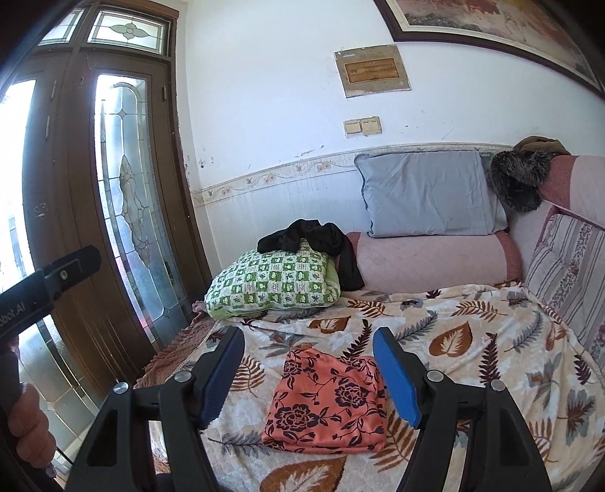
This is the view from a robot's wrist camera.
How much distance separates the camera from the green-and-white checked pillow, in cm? 81.3
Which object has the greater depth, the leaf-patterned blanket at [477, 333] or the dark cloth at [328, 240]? dark cloth
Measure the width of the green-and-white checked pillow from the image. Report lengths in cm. 22.1
